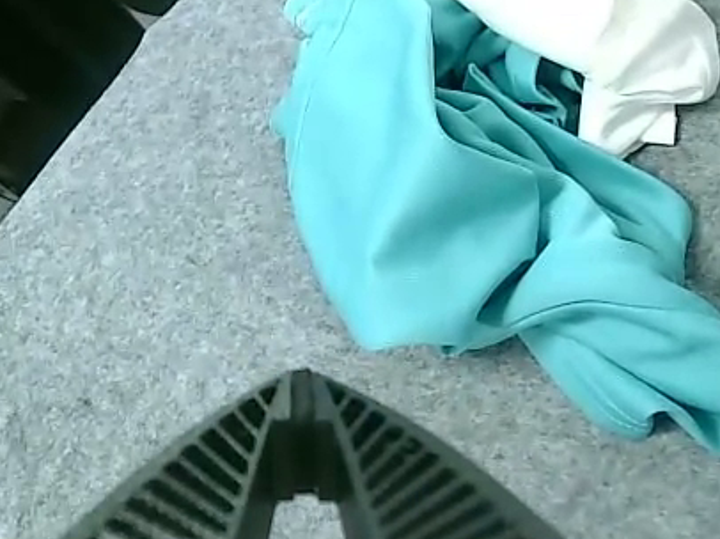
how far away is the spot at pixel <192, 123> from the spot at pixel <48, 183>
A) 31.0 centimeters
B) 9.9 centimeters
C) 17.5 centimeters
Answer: B)
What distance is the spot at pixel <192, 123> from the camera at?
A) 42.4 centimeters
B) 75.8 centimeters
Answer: A)
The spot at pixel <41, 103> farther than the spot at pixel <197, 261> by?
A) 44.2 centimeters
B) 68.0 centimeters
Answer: B)
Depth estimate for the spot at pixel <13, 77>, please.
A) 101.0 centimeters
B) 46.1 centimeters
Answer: A)
